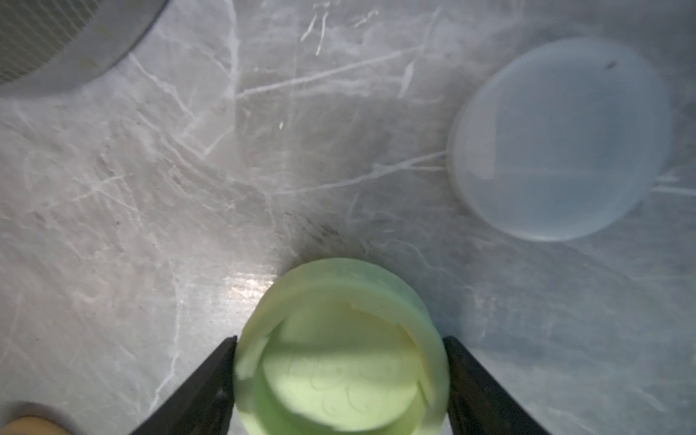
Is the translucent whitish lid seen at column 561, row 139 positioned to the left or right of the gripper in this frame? Right.
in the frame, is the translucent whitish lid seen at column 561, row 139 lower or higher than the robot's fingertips Higher.
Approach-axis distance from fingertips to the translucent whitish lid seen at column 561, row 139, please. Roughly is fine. 2 cm.
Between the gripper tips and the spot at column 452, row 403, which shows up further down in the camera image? The spot at column 452, row 403.
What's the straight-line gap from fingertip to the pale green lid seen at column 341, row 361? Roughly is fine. 1 cm.
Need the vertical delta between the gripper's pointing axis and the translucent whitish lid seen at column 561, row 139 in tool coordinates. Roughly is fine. 7 cm up.
